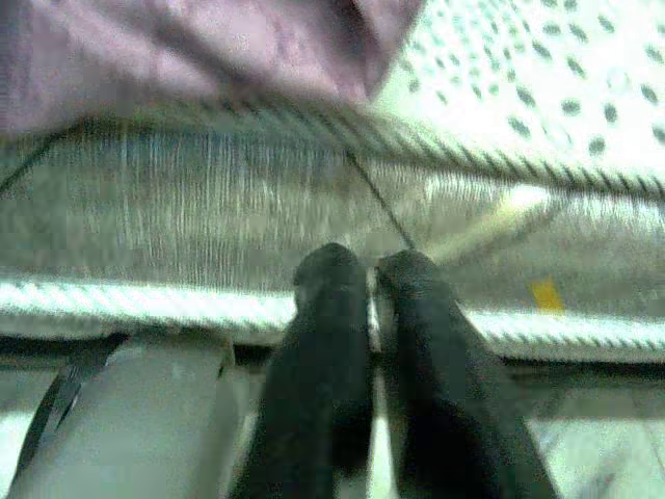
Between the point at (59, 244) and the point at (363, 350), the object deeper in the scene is the point at (59, 244).
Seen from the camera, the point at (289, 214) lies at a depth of 0.15 meters.
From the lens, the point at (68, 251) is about 0.16 meters away.
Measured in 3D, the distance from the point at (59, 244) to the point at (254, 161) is 0.08 meters.
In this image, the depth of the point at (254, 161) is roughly 0.14 meters.
